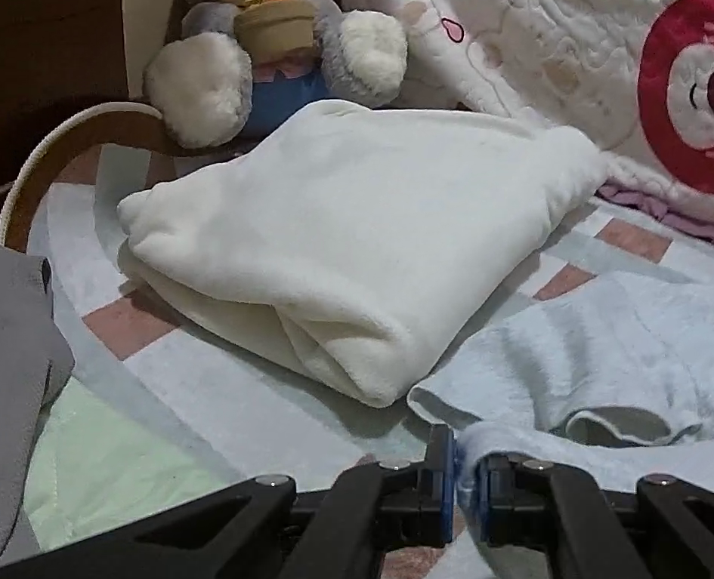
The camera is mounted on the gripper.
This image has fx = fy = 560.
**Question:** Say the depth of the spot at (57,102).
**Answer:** 42.5 cm

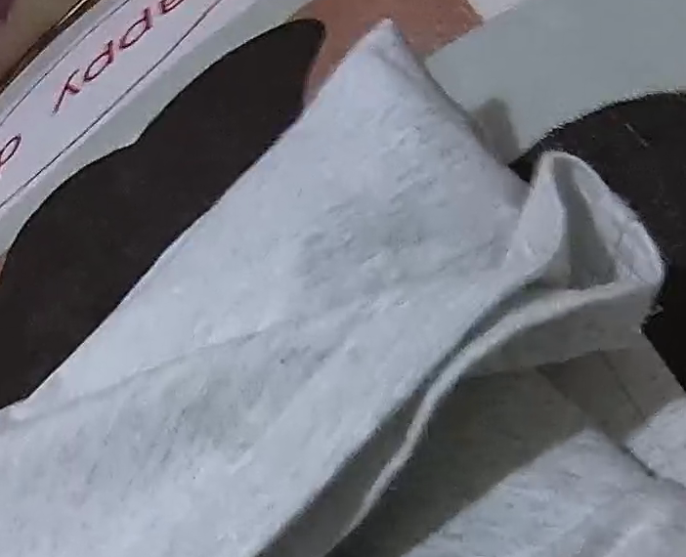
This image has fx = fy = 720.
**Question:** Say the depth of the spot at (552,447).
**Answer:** 13.0 cm

